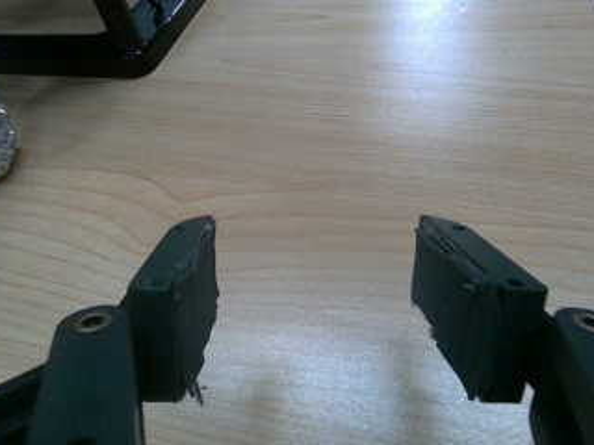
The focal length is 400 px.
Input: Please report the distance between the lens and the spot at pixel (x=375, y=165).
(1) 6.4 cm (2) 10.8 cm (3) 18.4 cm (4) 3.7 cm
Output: 3
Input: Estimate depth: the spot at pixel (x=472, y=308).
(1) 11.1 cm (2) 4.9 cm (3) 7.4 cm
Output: 3
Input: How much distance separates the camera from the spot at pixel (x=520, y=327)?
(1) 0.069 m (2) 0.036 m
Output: 1
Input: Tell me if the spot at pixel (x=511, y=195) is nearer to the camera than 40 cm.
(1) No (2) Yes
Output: 2
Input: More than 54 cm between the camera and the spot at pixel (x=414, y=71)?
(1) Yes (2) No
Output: 2
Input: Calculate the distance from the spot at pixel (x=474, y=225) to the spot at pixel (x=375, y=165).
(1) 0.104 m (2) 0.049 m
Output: 2
